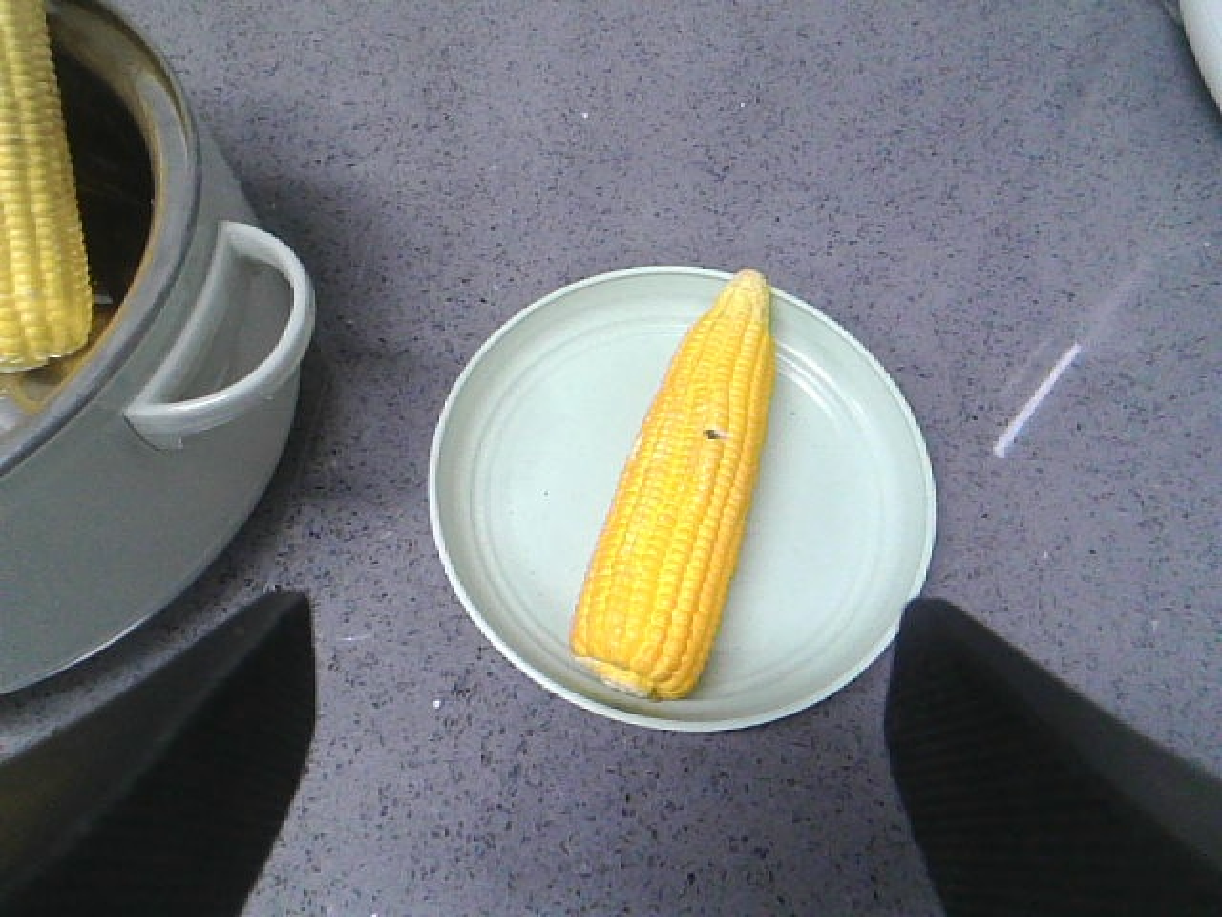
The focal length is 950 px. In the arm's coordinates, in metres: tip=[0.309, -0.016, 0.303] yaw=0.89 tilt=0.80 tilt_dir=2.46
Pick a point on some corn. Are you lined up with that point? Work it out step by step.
Corn: pixel (663, 562)
Where the gripper would land if lowered straight down: (590, 800)
Offset right in the picture ≈ 0.023 m
Offset up in the picture ≈ 0.073 m
Picture right, in the arm's axes = (cos(yaw), sin(yaw)) = (cos(0.89), sin(0.89)) = (0.629, 0.777)
Picture up, in the arm's axes = (-sin(yaw), cos(yaw)) = (-0.777, 0.629)
Move = offset right × picture right + offset up × picture up = 0.023 × (0.629, 0.777) + 0.073 × (-0.777, 0.629) = (-0.042, 0.064) m
New position = tip + move = (0.309, -0.016) + (-0.042, 0.064) = (0.267, 0.048) m
Length of the move = √((-0.042)² + 0.064²) = 0.077 m
Lined up (within 0.02 m)? 0.077 ≥ 0.02, so no
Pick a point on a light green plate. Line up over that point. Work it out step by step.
Light green plate: pixel (545, 409)
Where the gripper would land if lowered straight down: (590, 800)
Offset right in the picture ≈ -0.022 m
Offset up in the picture ≈ 0.152 m
Picture right, in the arm's axes = (cos(yaw), sin(yaw)) = (cos(0.89), sin(0.89)) = (0.629, 0.777)
Picture up, in the arm's axes = (-sin(yaw), cos(yaw)) = (-0.777, 0.629)
Move = offset right × picture right + offset up × picture up = -0.022 × (0.629, 0.777) + 0.152 × (-0.777, 0.629) = (-0.132, 0.079) m
New position = tip + move = (0.309, -0.016) + (-0.132, 0.079) = (0.177, 0.063) m
Length of the move = √((-0.132)² + 0.079²) = 0.154 m
Lined up already (within 0.02 m)? 0.154 ≥ 0.02, so no
